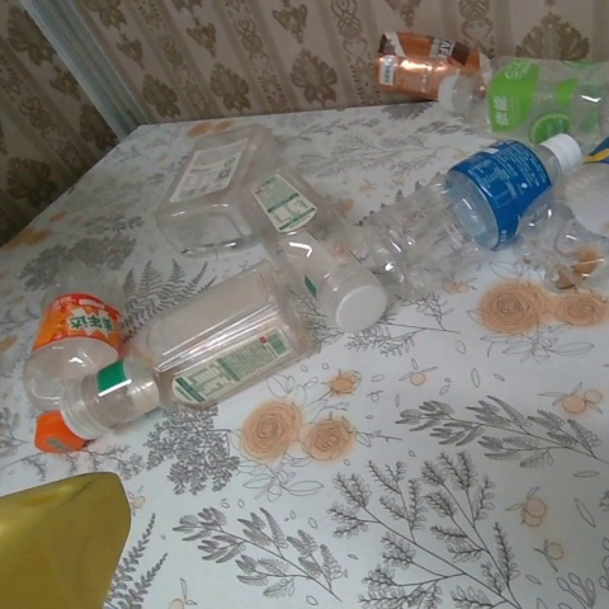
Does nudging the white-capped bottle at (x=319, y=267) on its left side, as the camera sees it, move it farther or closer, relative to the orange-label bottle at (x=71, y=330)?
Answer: farther
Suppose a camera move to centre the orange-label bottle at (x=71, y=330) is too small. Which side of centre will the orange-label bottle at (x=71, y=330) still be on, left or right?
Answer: left
